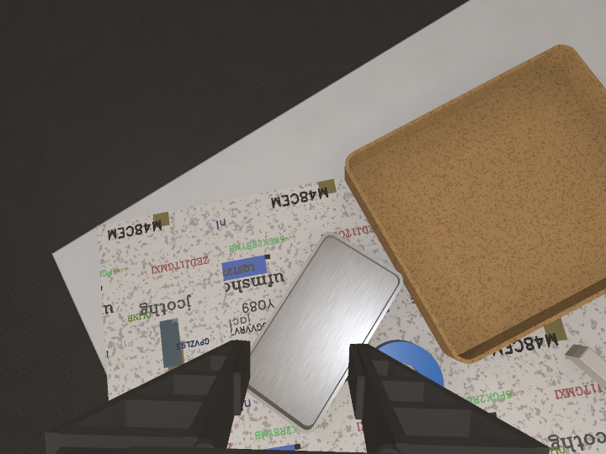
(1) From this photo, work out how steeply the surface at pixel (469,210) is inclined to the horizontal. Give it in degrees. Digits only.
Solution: 0
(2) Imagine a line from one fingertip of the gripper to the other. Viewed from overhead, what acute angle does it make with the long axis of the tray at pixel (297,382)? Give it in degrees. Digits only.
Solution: 59
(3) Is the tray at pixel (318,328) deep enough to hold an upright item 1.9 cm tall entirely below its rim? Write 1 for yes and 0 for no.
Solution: 0
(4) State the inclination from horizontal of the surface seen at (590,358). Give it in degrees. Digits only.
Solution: 1
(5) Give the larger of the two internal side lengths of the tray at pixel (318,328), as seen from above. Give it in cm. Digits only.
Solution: 15.7
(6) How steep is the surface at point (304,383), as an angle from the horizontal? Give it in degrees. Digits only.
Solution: 0
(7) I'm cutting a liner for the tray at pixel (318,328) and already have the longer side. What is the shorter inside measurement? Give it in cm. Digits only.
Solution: 8.0
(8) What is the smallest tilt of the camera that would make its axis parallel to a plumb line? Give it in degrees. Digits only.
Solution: 12
